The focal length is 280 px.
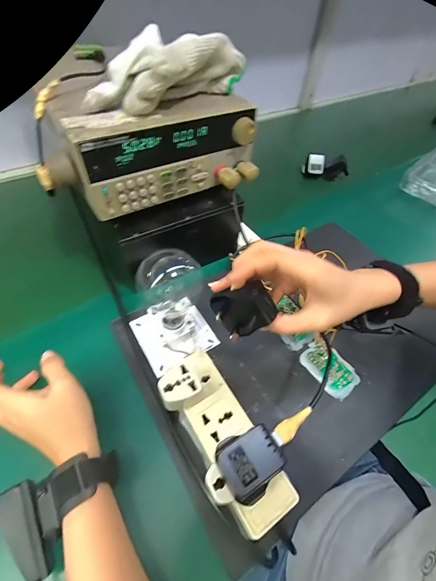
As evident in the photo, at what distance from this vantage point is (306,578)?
33.7 cm

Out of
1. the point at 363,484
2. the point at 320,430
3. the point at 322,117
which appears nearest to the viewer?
the point at 320,430

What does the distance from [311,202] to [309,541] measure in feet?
2.359

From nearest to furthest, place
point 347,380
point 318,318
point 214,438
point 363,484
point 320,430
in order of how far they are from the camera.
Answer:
1. point 318,318
2. point 214,438
3. point 320,430
4. point 347,380
5. point 363,484

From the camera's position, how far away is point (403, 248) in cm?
66.1

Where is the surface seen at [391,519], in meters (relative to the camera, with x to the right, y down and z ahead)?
(0.195, 0.256, 0.313)

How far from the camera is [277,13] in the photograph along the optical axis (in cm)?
91.0

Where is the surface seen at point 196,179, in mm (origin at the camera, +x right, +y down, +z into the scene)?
(-27, -138, 344)

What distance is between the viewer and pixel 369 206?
0.649 metres

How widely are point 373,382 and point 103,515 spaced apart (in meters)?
0.318

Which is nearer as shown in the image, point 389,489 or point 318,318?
point 318,318

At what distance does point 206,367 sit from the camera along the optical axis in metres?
0.319

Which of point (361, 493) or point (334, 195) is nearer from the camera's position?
point (361, 493)

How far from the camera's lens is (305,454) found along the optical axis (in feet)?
0.973

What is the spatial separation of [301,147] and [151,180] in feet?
3.302

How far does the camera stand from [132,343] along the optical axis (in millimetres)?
359

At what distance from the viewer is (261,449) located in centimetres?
22.3

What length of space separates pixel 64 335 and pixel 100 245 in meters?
0.155

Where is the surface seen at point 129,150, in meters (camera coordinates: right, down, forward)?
(-0.092, -0.146, 0.291)

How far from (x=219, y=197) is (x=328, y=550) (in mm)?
462

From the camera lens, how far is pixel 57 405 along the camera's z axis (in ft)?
0.827

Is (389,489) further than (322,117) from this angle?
No

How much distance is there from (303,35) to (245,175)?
834mm
